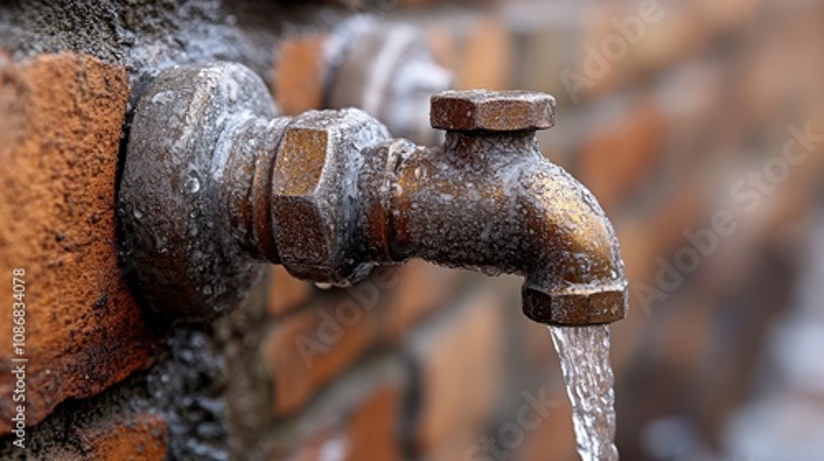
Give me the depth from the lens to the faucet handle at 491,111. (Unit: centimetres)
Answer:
31.7 centimetres from the camera.
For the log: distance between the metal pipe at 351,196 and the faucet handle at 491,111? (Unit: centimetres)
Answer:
My estimate is 3.9 centimetres.
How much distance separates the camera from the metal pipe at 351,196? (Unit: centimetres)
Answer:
33.1 centimetres, roughly.
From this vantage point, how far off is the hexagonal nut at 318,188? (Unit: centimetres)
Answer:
32.2 centimetres.
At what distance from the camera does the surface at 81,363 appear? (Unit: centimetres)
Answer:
About 32.4 centimetres.
